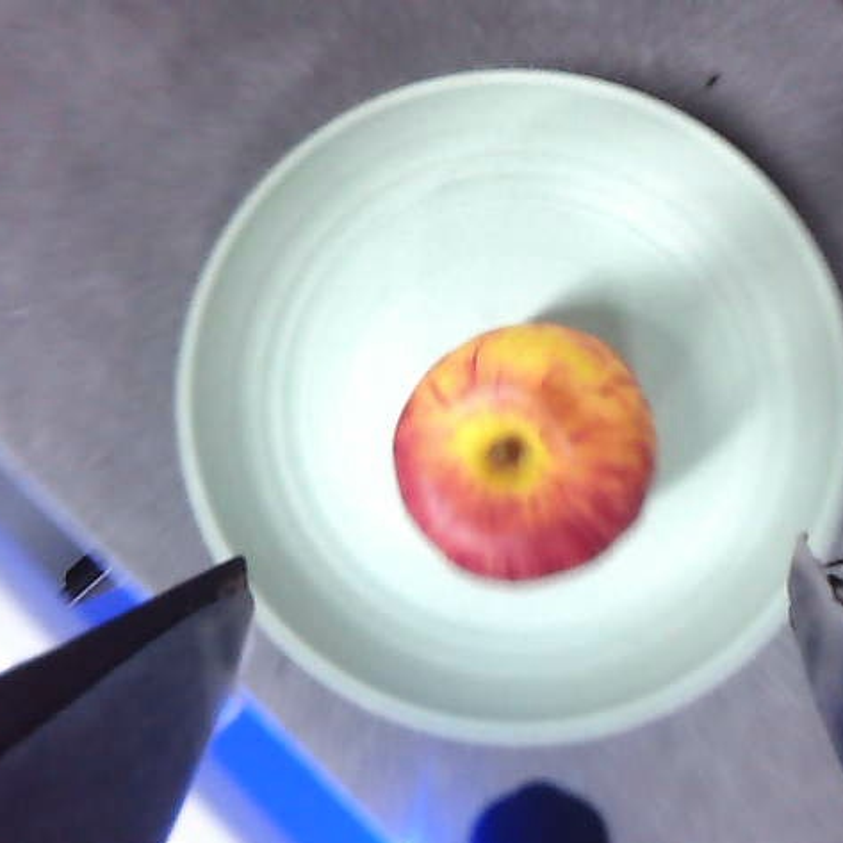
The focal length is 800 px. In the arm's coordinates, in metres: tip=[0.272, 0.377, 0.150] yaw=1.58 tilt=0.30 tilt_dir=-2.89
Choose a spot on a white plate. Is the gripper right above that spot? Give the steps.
White plate: pixel (464, 205)
Where the gripper would land: (544, 511)
Error right in the image: about -0.029 m
Error up in the image: about 0.084 m
Image right, in the arm's axes = (cos(yaw), sin(yaw)) = (cos(1.58), sin(1.58)) = (-0.009, 1.000)
Image up, in the arm's axes = (-sin(yaw), cos(yaw)) = (-1.000, -0.009)
Move = error right * image right + error up * image up = -0.029 * (-0.009, 1.000) + 0.084 * (-1.000, -0.009) = (-0.084, -0.030) m
Goal = tip + move = (0.272, 0.377) + (-0.084, -0.030) = (0.188, 0.347) m
Length of the move = sqrt((-0.084)^2 + (-0.030)^2) = 0.089 m
Lined up (within 0.02 m)? 0.089 >= 0.02, so no
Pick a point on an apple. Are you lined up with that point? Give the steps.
Apple: pixel (526, 435)
Where the gripper would land: (544, 511)
Error right in the image: about -0.005 m
Error up in the image: about 0.019 m
Image right, in the arm's axes = (cos(yaw), sin(yaw)) = (cos(1.58), sin(1.58)) = (-0.009, 1.000)
Image up, in the arm's axes = (-sin(yaw), cos(yaw)) = (-1.000, -0.009)
Move = error right * image right + error up * image up = -0.005 * (-0.009, 1.000) + 0.019 * (-1.000, -0.009) = (-0.019, -0.005) m
Goal = tip + move = (0.272, 0.377) + (-0.019, -0.005) = (0.253, 0.372) m
Length of the move = sqrt((-0.019)^2 + (-0.005)^2) = 0.01965 m
Lined up (within 0.02 m)? 0.01965 < 0.02, so yes
